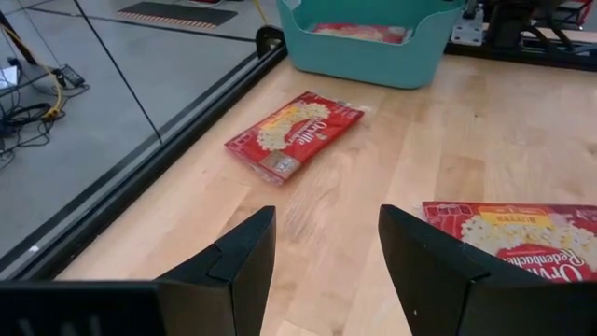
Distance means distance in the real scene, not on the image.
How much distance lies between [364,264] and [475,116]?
282 mm

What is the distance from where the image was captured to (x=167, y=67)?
2433 mm

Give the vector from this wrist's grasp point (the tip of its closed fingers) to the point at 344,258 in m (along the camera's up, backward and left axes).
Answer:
(-0.059, -0.160, -0.029)

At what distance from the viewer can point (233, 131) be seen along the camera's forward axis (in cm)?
41.3

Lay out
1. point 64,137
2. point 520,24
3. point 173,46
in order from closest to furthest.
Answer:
point 520,24
point 64,137
point 173,46

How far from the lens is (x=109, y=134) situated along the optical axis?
1.83m

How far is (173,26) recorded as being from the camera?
3112mm

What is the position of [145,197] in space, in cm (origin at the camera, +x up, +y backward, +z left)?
(-2.9, -33.3, 17.2)

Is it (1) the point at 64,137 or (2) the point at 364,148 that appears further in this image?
(1) the point at 64,137

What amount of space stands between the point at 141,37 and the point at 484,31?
10.545ft

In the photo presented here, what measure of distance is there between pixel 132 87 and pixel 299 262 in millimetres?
2433

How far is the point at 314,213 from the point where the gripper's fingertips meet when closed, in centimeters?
20.0

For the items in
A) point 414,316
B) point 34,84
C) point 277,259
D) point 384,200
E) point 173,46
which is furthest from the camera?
point 173,46

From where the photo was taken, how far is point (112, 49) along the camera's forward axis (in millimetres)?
2751

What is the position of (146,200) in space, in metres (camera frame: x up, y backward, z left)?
(-0.032, -0.329, 0.169)

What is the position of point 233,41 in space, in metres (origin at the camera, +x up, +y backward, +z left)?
(1.177, -2.740, 0.612)

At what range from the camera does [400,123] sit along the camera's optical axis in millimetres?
407

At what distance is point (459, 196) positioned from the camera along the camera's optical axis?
0.31 metres

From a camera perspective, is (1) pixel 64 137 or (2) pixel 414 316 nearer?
(2) pixel 414 316

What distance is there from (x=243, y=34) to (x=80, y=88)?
4.722 ft

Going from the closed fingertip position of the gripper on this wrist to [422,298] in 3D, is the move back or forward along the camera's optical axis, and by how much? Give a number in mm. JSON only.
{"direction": "back", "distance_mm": 33}

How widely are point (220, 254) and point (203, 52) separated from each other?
9.386 ft

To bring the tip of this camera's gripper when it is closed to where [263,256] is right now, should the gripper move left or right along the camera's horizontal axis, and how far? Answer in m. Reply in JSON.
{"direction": "left", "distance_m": 0.021}

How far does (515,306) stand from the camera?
4.7 centimetres

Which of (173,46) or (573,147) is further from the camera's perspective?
(173,46)

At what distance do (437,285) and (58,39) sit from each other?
4.04 meters

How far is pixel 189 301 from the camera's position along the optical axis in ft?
0.14
